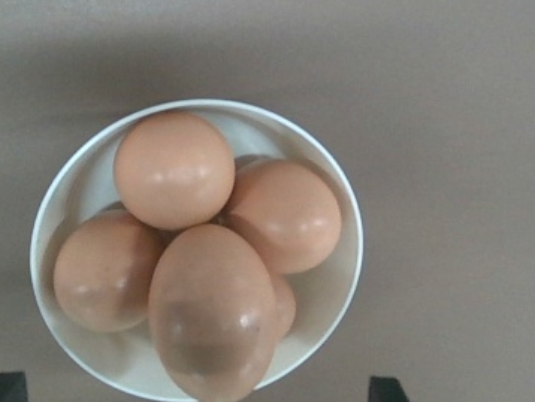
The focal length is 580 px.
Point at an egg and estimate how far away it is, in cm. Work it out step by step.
Location: (172, 171)
Endpoints: (114, 170), (233, 170)
Span in pixels = 233 - 114 = 119 px
Real span ≈ 4.0 cm
Distance = focal length * real span / span in pixels = 580 * 4.0 / 119 = 19.5 cm
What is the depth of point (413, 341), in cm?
28.7
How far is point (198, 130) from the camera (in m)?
0.195
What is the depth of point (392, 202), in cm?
26.2
